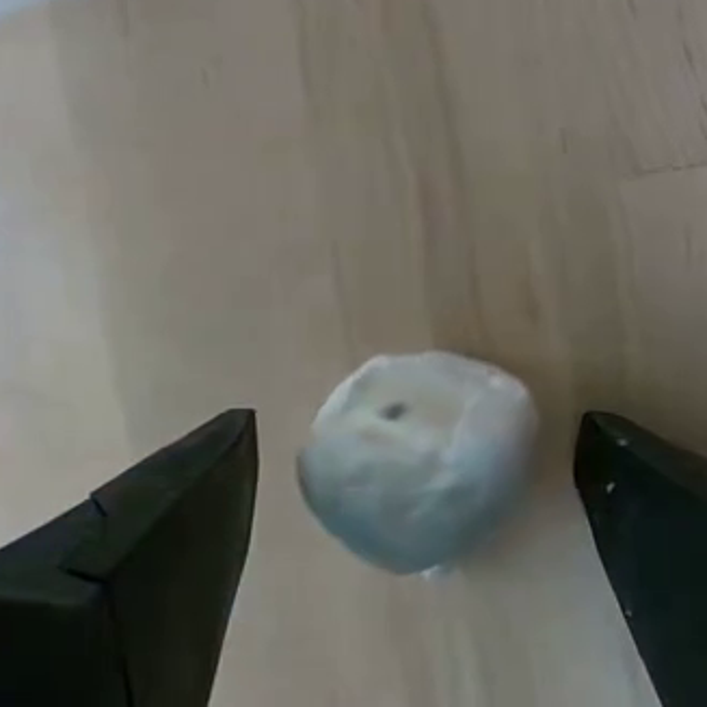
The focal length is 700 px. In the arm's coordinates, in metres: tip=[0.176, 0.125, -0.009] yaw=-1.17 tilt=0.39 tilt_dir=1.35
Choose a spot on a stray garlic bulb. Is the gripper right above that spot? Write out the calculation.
Stray garlic bulb: at (420, 459)
Going straight down, the gripper lands at: (431, 446)
Gap right in the image ~ 0.001 m
Gap up in the image ~ 0.002 m
Image right, in the arm's axes = (cos(yaw), sin(yaw)) = (cos(-1.17), sin(-1.17)) = (0.390, -0.921)
Image up, in the arm's axes = (-sin(yaw), cos(yaw)) = (0.921, 0.390)
Move = gap right * image right + gap up * image up = 0.001 * (0.390, -0.921) + 0.002 * (0.921, 0.390) = (0.002, 0.000) m
New position = tip + move = (0.176, 0.125) + (0.002, 0.000) = (0.178, 0.125) m
Distance to move = sqrt(0.002**2 + 0.000**2) = 0.002 m
Lined up (within 0.02 m)? 0.002 < 0.02, so yes
